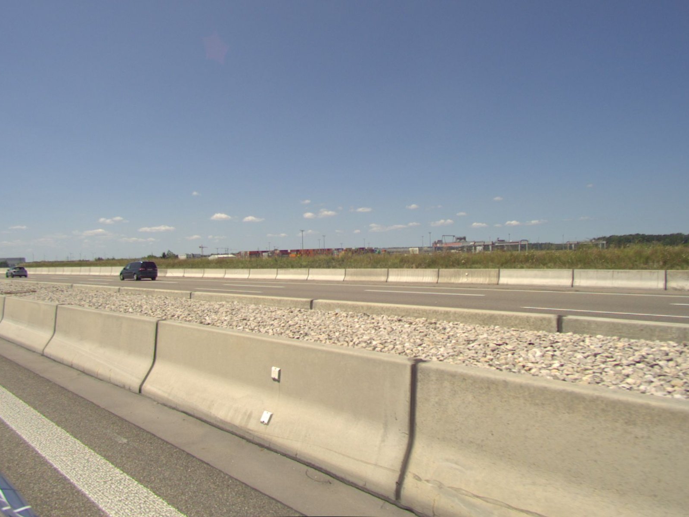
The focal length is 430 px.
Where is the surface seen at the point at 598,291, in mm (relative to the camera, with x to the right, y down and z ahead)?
(11095, 1403, 19269)

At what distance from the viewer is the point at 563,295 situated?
56.4 feet

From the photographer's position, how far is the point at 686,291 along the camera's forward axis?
17.6m

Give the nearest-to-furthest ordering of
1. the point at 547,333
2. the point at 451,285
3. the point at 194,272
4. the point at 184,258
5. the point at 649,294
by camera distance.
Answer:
the point at 547,333 → the point at 649,294 → the point at 451,285 → the point at 194,272 → the point at 184,258

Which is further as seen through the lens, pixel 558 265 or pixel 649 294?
pixel 558 265

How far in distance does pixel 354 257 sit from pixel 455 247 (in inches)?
328

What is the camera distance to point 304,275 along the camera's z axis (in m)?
32.1

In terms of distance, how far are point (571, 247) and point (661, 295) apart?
842 cm

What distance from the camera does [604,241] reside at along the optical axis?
24.5 metres

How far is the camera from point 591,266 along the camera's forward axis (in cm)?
2302

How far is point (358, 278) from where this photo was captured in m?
28.9

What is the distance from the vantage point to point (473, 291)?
20409 mm

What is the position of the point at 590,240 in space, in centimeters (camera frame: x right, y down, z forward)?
(1389, -97, 2488)

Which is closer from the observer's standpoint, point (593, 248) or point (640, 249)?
point (640, 249)

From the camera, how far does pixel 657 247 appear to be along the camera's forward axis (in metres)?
22.0

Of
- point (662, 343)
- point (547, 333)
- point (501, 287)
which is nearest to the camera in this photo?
point (662, 343)

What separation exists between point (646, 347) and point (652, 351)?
18 centimetres

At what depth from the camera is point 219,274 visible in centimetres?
3918

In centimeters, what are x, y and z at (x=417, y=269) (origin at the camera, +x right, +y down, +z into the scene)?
(498, 71, 2968)

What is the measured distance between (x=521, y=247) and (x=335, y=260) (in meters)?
14.6

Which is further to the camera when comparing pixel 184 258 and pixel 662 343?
pixel 184 258

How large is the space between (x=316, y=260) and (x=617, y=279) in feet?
72.6

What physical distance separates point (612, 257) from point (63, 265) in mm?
85114
